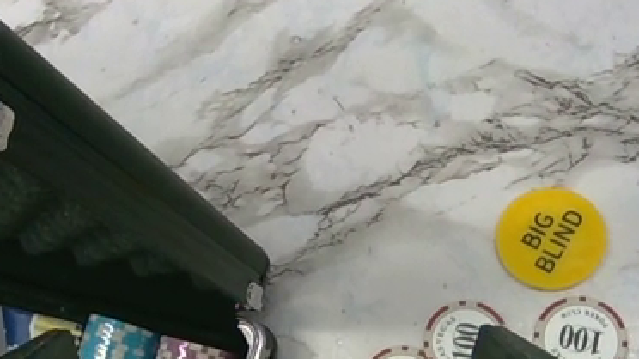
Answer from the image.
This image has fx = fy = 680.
<question>Can the hand, opened 2 cm, get around the yellow disc? Reply YES or NO.</question>
<answer>NO</answer>
